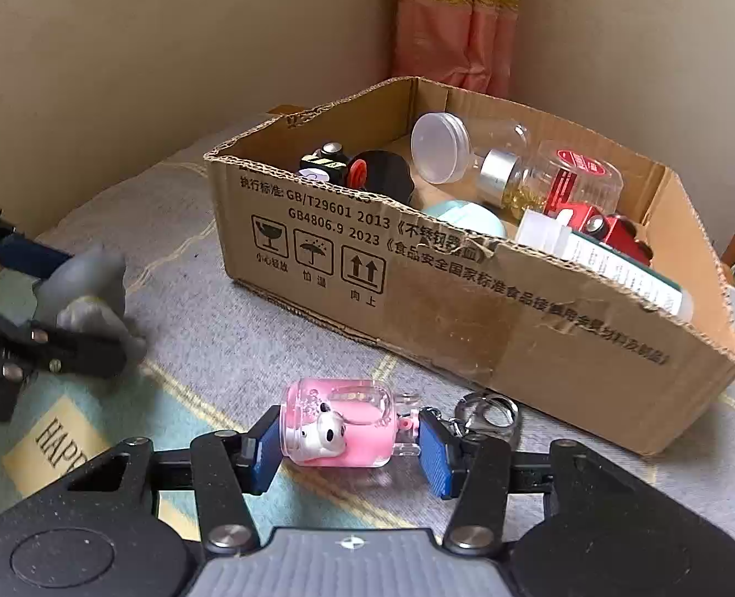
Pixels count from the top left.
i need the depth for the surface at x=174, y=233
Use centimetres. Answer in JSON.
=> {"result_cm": 25.5}
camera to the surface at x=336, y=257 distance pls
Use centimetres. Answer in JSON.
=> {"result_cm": 17.2}
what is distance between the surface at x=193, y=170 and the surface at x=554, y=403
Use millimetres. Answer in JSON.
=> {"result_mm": 312}
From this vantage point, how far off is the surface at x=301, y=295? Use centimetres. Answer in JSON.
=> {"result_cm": 20.0}
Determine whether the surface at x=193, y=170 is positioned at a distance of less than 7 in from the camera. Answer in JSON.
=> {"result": false}
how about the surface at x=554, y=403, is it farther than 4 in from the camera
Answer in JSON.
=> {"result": true}
